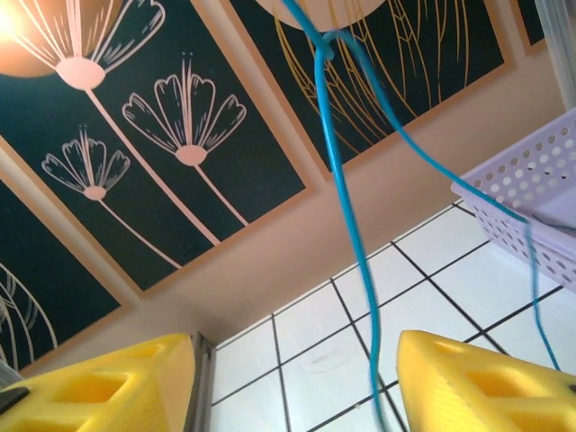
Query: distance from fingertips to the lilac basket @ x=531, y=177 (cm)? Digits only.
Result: 39.6
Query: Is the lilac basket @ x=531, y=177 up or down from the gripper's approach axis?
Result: down
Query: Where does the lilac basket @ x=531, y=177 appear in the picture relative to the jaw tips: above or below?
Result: above
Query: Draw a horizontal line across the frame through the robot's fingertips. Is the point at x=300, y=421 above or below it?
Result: below
